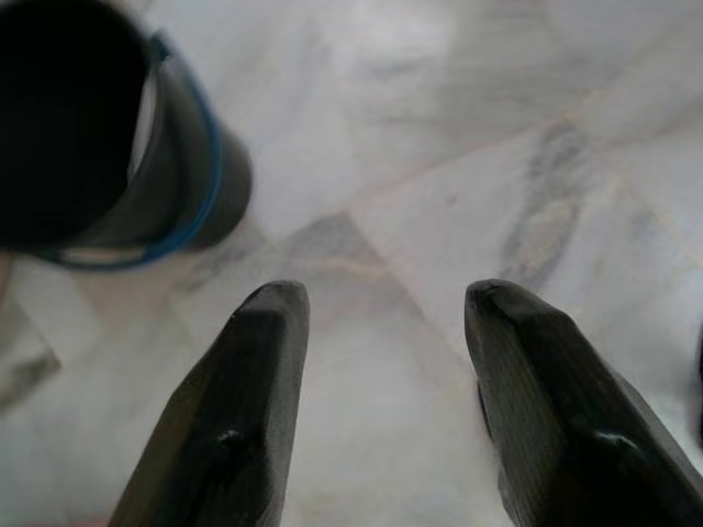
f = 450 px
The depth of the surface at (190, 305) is 30 in.
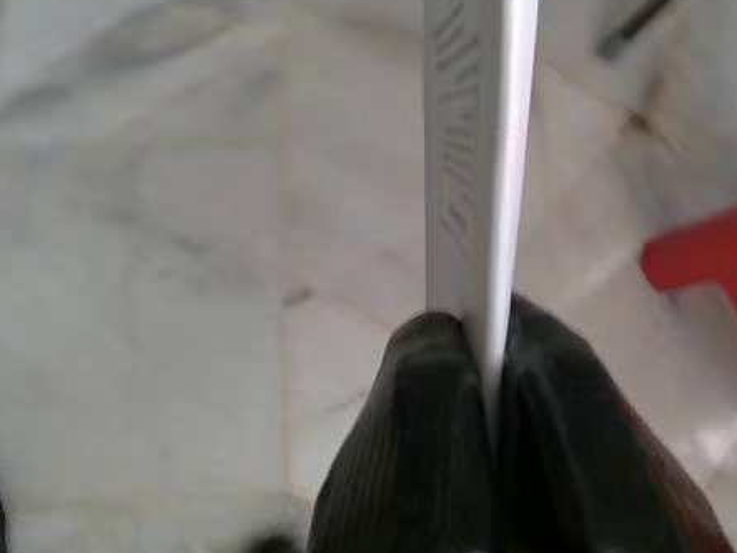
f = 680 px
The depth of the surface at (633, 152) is 35 in.
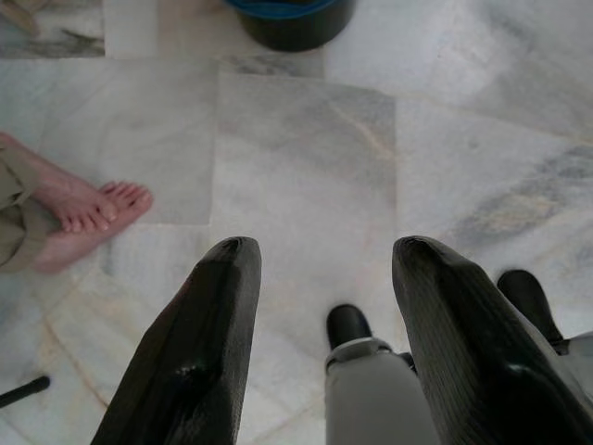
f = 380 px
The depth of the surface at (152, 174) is 28 in.
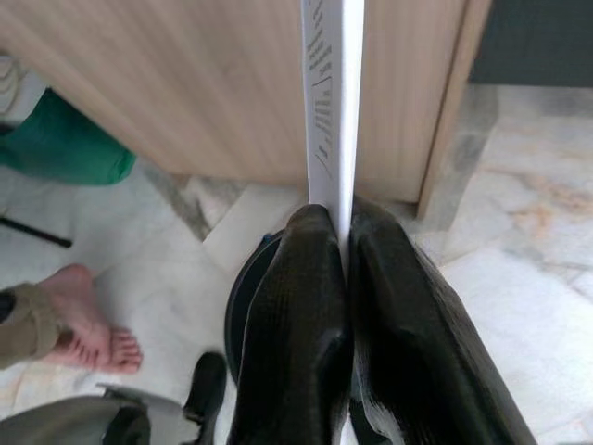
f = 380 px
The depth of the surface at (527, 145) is 30 in.
